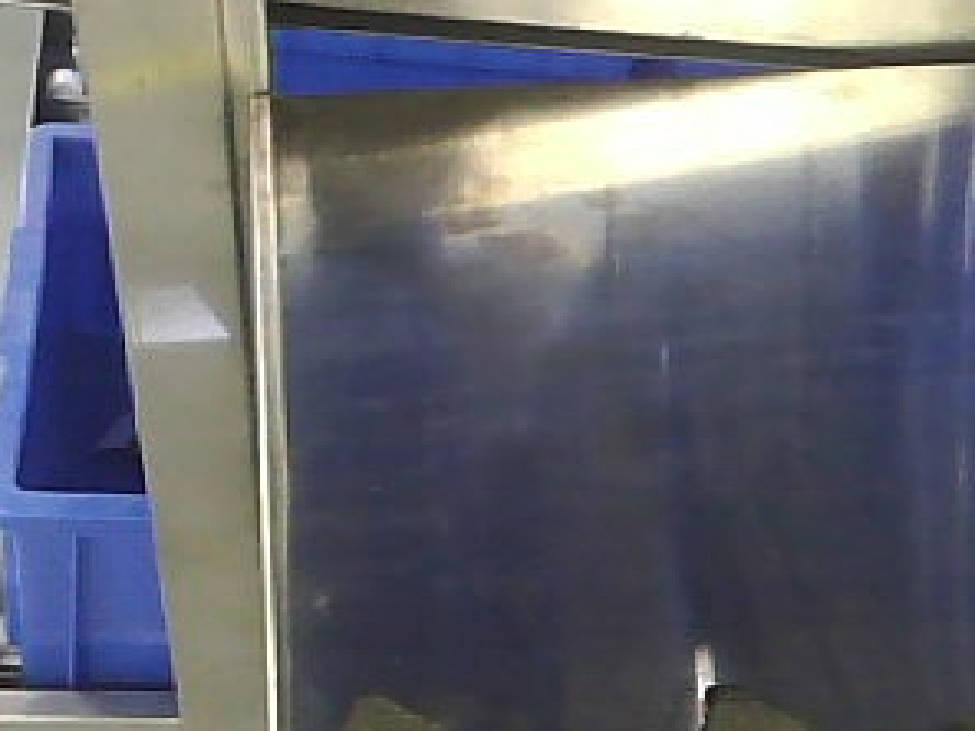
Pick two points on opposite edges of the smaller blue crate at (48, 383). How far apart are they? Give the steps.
True span ≈ 28.8 cm
Opposite edges: (22, 209), (94, 688)
Span in pixels = √((94 − 22)² + (688 − 209)²) = 484 px
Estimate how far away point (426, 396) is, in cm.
45.4
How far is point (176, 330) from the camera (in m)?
0.630
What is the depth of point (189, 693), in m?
0.780
